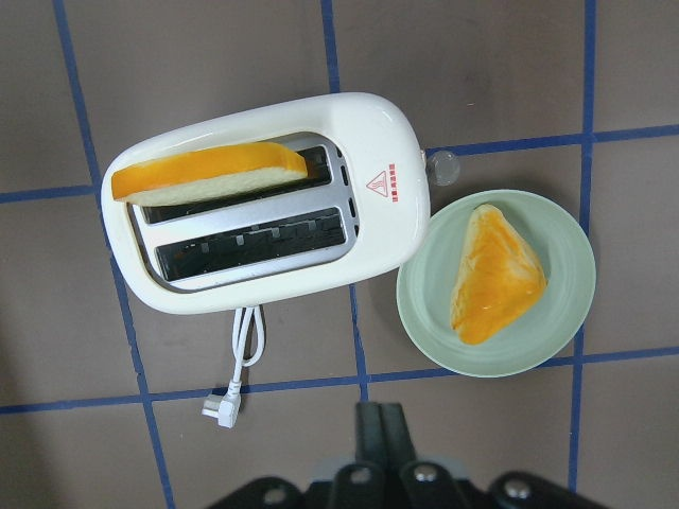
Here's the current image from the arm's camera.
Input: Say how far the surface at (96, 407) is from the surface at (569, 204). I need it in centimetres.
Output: roughly 56.3 centimetres
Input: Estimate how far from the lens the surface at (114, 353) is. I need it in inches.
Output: roughly 21.3 inches
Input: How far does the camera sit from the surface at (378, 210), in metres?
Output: roughly 0.327 metres
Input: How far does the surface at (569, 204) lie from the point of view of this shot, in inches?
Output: roughly 19.5 inches
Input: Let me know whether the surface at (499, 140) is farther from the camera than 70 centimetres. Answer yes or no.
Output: no
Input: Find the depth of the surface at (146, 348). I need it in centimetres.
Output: roughly 54.0 centimetres
